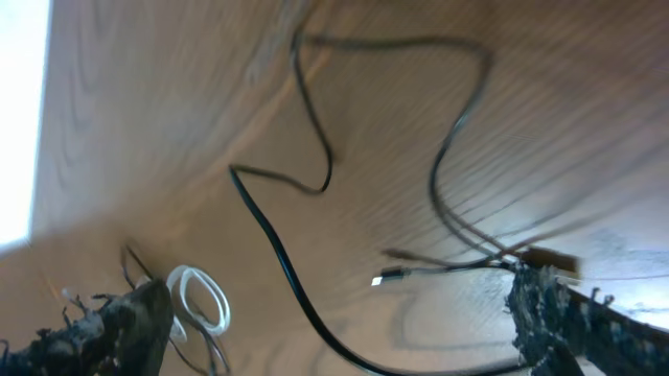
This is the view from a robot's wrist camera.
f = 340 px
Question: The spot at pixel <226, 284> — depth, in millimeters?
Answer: approximately 406 millimeters

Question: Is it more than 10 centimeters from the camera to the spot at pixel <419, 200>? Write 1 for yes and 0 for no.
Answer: 1

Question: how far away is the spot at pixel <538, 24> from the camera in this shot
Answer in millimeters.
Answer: approximately 165 millimeters

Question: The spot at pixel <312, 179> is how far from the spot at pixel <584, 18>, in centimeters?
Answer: approximately 19.5 centimeters

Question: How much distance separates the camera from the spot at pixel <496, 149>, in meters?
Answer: approximately 0.195 meters

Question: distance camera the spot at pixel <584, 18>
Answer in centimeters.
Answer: approximately 15.5 centimeters

